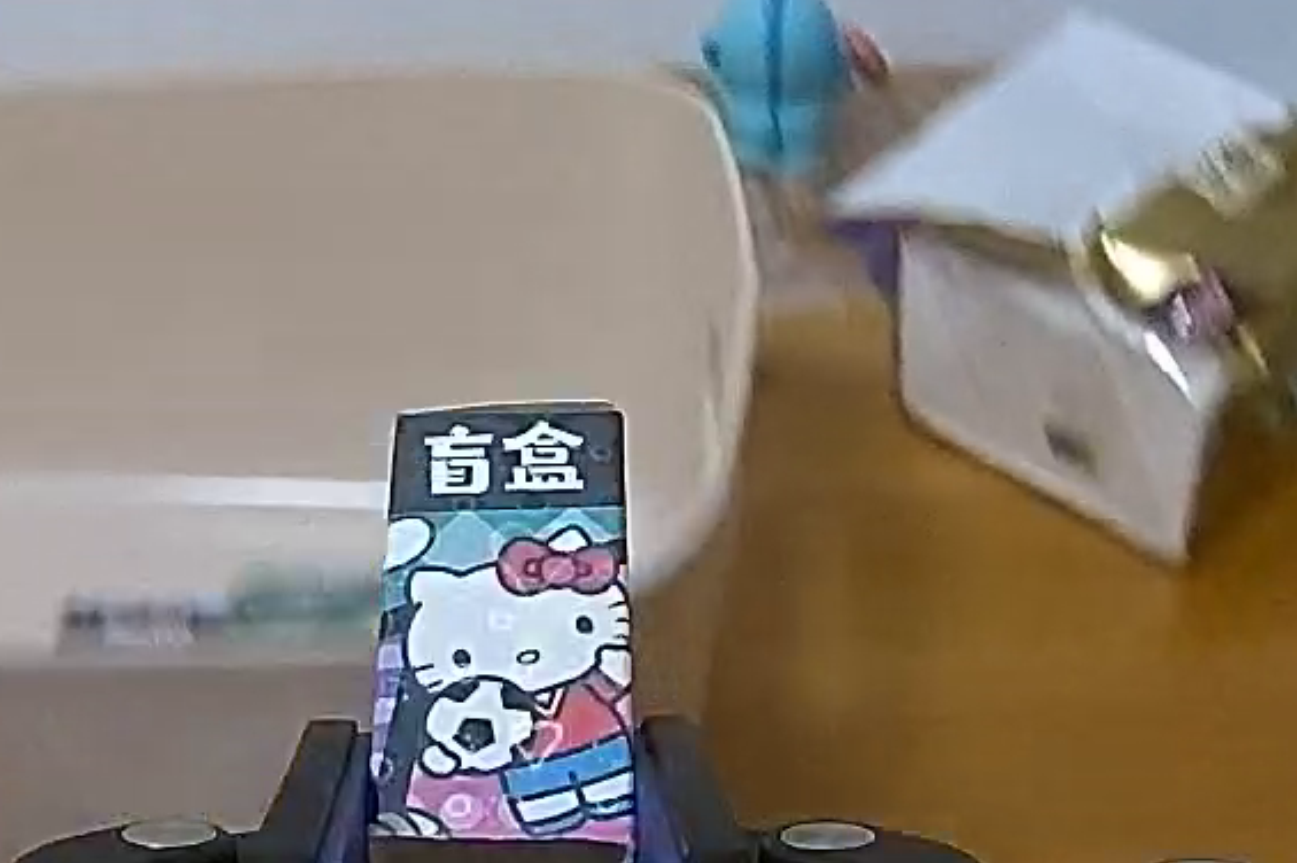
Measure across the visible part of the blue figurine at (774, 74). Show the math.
Real span ≈ 5.6 cm
Endpoints: (716, 16), (830, 130)
Apparent span = √((830 - 716)² + (130 - 16)²) = 161 px
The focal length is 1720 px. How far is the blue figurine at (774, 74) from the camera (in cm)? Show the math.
Depth = focal length × real span / apparent span = 1720 × 5.6 / 161 = 59.8 cm
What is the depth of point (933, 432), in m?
0.455
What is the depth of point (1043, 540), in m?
0.412
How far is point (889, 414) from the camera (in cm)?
46.5
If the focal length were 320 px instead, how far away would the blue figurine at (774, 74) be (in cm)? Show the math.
Depth = focal length × real span / apparent span = 320 × 5.6 / 161 = 11.1 cm
